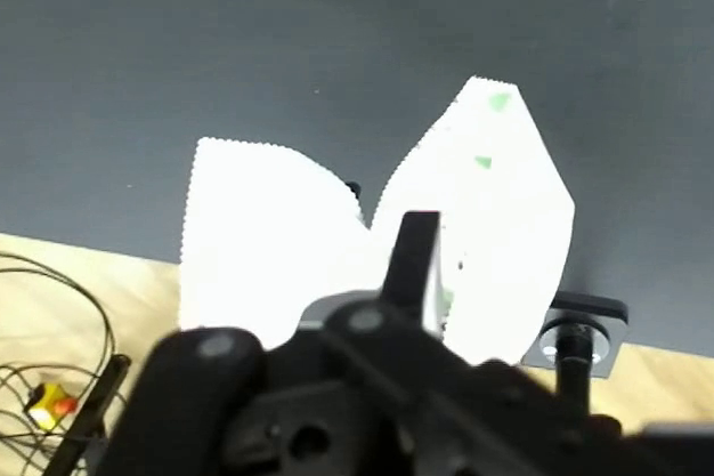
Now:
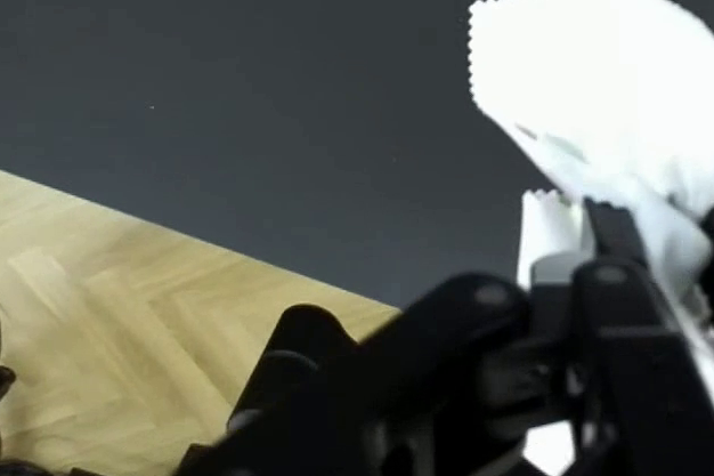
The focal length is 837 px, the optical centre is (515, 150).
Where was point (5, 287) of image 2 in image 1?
[105, 289]
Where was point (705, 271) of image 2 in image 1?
moved
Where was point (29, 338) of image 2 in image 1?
[133, 328]
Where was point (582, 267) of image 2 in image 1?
on the gripper
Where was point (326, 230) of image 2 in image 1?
hidden
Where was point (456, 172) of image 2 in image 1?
hidden
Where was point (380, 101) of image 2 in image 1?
hidden
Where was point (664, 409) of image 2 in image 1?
on the gripper
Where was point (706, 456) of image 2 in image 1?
on the gripper
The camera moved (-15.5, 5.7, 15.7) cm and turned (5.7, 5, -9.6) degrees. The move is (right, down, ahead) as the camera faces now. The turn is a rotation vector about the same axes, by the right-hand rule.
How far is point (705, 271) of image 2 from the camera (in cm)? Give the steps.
Same point in image 1: it moved, so can't triangulate
Estimated depth: about 15.9 cm
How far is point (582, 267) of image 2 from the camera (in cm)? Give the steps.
Same point in image 1: it moves with the camera, so can't triangulate
Estimated depth: about 13.0 cm
